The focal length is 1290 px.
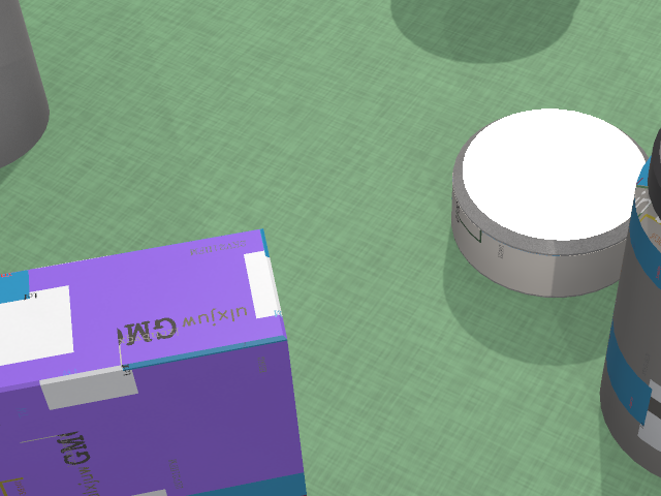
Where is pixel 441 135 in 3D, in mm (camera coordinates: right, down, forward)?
(52, -52, 603)

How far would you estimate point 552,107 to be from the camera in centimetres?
61.2

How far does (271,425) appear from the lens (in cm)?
32.3

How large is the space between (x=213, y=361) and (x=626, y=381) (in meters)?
0.20

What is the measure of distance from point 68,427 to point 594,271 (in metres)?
0.27

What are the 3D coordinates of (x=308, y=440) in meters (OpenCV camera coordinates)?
(-0.008, 0.074, 0.494)

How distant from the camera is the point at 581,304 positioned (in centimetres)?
53.1

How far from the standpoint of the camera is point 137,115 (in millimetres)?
623

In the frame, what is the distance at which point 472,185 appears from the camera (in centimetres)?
53.1

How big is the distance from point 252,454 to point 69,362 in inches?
2.31

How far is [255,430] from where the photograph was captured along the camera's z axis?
0.32 metres

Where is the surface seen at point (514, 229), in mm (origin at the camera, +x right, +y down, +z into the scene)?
(74, -7, 514)

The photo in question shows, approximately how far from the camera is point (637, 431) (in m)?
0.46

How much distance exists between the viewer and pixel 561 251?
1.670 feet

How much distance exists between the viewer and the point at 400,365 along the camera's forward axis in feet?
1.69
